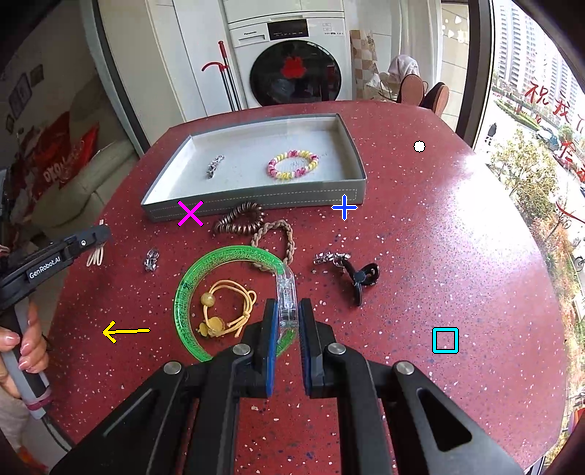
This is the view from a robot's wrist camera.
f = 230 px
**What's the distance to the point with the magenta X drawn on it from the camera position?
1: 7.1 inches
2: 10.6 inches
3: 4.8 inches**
2: 10.6 inches

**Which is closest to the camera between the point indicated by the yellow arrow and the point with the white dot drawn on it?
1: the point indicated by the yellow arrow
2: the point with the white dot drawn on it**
1: the point indicated by the yellow arrow

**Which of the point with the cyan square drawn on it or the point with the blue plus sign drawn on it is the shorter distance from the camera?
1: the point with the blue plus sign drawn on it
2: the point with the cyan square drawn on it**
2: the point with the cyan square drawn on it

